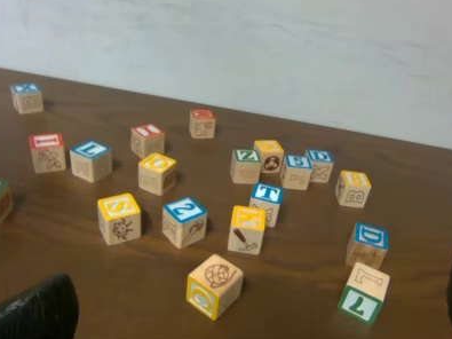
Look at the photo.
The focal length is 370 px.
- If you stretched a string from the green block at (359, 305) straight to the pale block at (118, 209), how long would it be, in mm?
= 215
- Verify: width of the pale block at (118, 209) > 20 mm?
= Yep.
